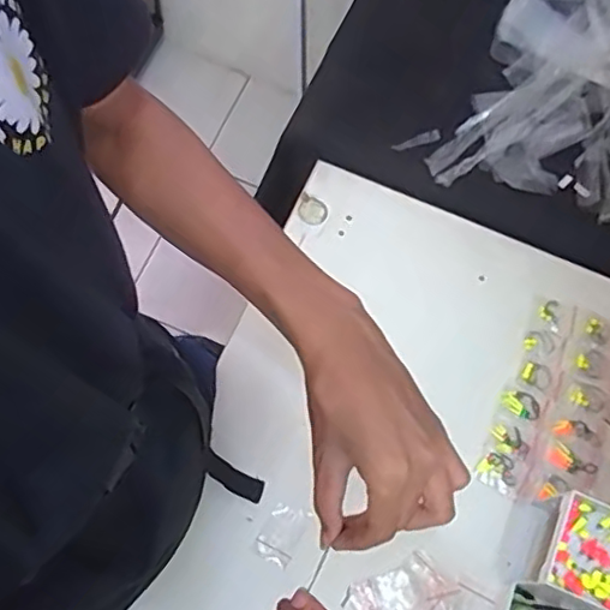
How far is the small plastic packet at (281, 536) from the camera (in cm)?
69.3
